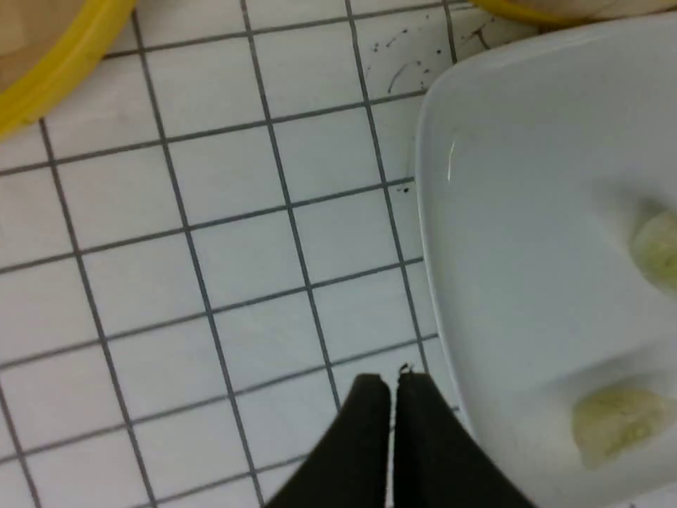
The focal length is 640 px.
estimated depth of the plate at column 525, row 177: 29.9 cm
estimated depth of the gridded table at column 208, row 267: 27.9 cm
estimated depth of the spot at column 514, row 228: 30.0 cm
